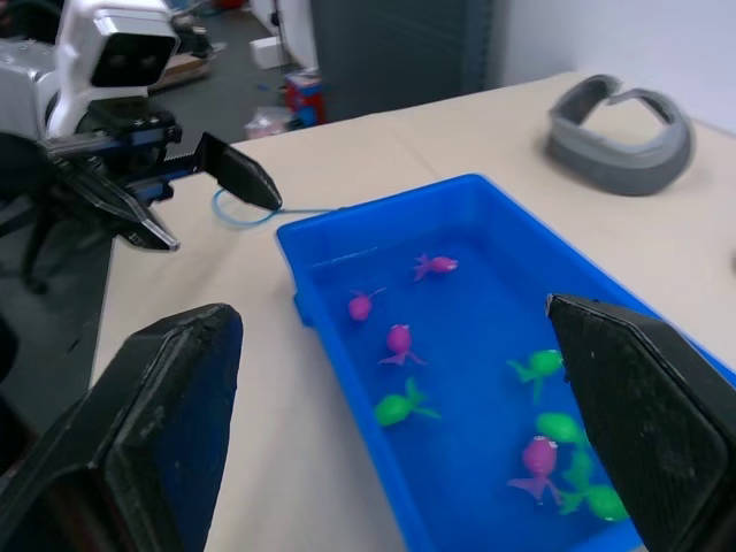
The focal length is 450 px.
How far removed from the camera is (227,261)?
459 mm

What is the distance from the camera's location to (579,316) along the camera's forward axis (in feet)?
0.287

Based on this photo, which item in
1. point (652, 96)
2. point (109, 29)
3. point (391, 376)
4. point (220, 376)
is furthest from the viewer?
point (652, 96)

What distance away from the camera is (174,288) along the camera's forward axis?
0.435 meters

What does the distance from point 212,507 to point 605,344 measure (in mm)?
72

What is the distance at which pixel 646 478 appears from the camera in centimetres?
6.8

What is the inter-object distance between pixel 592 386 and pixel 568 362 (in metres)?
0.010

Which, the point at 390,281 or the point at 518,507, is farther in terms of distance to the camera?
the point at 390,281

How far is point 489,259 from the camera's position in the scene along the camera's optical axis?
1.351 feet

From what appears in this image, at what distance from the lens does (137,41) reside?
0.230 meters

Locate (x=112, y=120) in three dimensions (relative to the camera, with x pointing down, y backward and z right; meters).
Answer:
(-0.083, -0.241, -0.137)

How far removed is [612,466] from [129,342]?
83mm

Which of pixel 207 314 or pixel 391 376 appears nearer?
pixel 207 314

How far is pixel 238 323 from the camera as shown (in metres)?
0.099

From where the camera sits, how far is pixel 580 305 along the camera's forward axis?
0.088m

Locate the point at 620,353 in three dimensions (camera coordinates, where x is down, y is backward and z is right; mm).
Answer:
(13, -73, 41)

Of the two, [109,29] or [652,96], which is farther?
[652,96]

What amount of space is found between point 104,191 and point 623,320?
0.246 meters

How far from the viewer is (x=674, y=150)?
1.589 ft

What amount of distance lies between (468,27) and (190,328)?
0.946m

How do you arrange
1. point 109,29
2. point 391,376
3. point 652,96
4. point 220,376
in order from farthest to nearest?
point 652,96 → point 391,376 → point 109,29 → point 220,376

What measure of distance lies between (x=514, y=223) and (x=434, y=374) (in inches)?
6.10

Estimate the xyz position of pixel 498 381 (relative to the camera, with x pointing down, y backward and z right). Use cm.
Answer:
(7.3, -30.5, 8.9)
